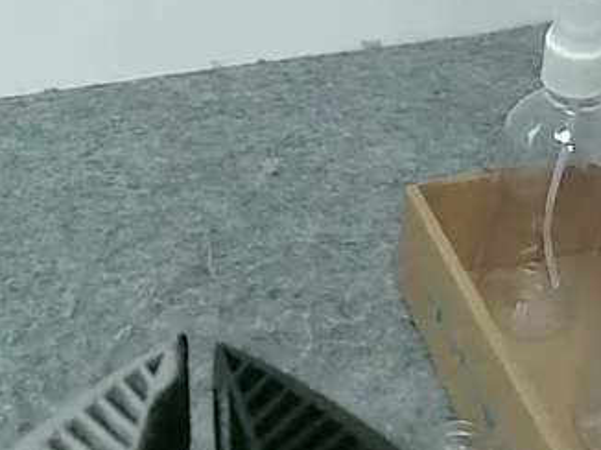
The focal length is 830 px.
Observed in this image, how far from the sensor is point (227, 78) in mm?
513

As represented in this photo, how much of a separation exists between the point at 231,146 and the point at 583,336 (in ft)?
0.688

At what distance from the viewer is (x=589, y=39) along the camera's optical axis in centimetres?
24.9

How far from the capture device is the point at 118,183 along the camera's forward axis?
1.391ft

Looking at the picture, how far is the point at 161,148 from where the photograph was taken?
450 mm

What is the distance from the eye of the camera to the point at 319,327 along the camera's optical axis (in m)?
0.342

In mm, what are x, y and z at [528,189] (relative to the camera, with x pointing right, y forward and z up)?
(81, 298, 13)

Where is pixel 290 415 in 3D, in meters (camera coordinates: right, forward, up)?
(-0.001, 0.111, -0.025)

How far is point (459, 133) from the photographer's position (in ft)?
1.518

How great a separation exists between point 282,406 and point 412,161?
33.7 centimetres

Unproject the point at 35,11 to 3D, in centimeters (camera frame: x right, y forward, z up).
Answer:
(-15.2, 47.3, 12.2)

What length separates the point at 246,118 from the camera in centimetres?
47.6

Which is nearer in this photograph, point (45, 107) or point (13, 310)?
point (13, 310)

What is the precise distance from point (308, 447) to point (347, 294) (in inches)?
9.98

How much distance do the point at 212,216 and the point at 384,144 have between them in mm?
110

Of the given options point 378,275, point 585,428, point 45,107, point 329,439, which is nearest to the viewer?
point 329,439

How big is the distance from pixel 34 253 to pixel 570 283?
0.769 ft

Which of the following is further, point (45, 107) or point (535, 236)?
point (45, 107)

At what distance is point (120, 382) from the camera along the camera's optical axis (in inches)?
4.40

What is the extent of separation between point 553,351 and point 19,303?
0.222 metres

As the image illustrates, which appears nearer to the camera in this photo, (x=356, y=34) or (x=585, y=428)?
(x=585, y=428)

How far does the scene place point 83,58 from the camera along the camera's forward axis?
0.498m

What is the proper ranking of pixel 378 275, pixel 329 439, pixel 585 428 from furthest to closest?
1. pixel 378 275
2. pixel 585 428
3. pixel 329 439
